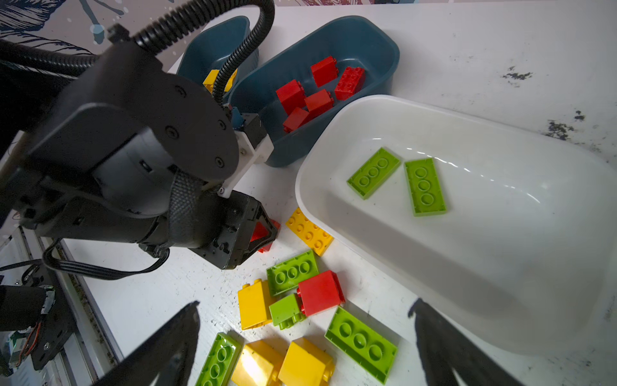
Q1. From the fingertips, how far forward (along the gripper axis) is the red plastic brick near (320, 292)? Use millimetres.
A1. about 92 mm

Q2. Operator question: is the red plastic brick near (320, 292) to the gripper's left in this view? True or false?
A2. false

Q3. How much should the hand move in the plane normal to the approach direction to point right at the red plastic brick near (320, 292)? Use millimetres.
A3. 15 mm to the right, 102 mm down

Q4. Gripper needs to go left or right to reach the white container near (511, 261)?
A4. right

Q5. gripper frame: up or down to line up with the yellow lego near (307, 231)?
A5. down

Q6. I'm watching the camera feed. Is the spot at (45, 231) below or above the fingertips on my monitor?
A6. above

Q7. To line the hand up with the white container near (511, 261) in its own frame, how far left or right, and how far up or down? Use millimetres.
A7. 195 mm to the right, 63 mm down

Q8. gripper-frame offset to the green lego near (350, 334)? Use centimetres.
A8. 4.4 cm to the right, 13.1 cm down, 7.0 cm forward

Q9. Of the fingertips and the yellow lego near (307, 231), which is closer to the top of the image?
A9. the yellow lego near (307, 231)

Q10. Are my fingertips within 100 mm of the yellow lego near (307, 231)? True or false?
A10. false

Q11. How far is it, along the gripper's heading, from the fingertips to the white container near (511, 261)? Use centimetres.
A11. about 9.1 cm

